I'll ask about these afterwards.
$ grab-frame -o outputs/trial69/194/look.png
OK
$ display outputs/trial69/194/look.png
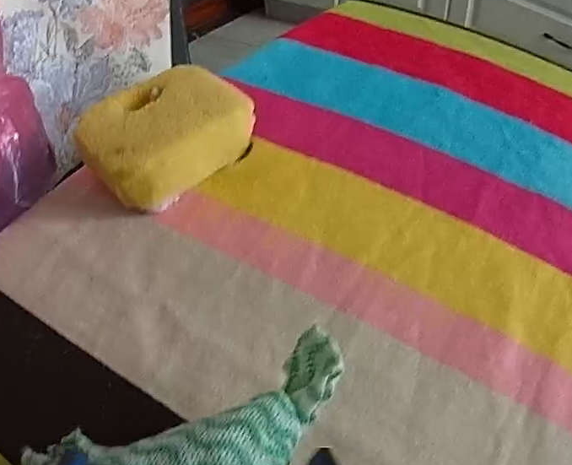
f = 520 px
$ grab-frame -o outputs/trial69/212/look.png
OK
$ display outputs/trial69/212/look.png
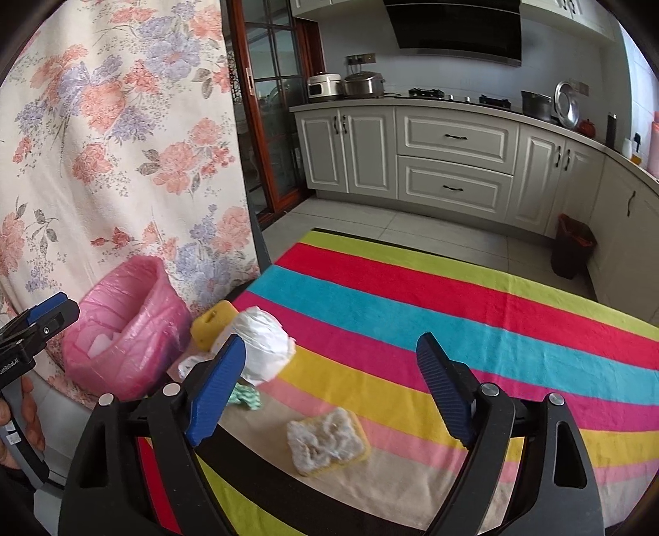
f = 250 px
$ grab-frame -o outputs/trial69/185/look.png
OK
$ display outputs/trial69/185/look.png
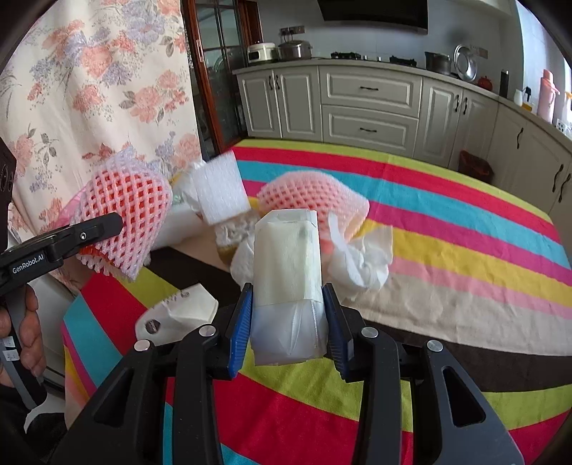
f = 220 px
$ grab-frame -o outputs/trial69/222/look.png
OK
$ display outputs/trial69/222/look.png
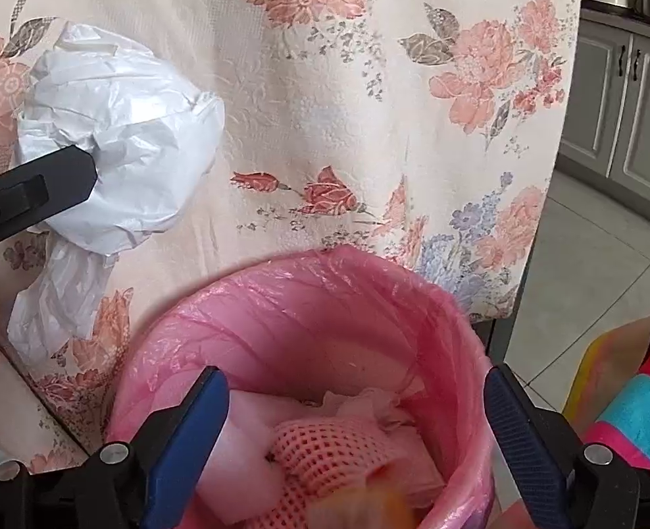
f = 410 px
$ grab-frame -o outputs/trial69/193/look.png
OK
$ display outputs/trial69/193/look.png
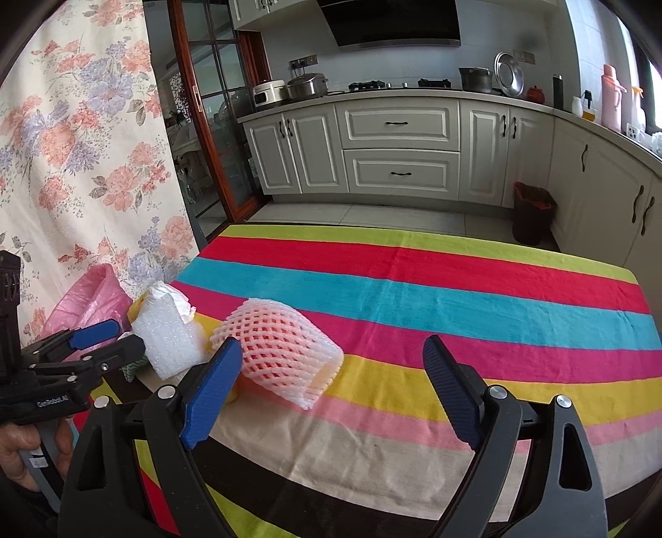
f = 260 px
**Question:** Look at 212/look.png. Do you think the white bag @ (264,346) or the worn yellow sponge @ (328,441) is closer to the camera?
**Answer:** The worn yellow sponge

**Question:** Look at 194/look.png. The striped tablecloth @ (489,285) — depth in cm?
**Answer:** Roughly 18.6 centimeters

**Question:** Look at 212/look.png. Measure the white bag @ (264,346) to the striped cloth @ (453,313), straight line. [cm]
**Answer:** Roughly 22.6 centimeters

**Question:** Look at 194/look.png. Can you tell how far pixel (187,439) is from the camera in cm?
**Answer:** Roughly 9.8 centimeters

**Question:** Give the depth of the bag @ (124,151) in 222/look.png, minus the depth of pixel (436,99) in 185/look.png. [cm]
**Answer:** -88.7 centimeters

